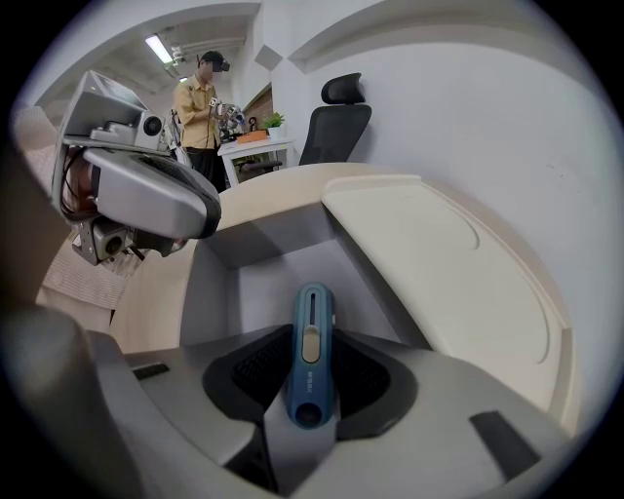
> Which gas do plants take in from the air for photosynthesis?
Carbon dioxide
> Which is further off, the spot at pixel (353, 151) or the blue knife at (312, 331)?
The spot at pixel (353, 151).
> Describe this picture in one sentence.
A robot's gripper holds a blue tool over a grey open box on a table, with another robot arm at the left and a person in a yellow shirt standing in the background.
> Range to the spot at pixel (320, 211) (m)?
0.142 m.
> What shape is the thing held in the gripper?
It is long and narrow with rounded ends.
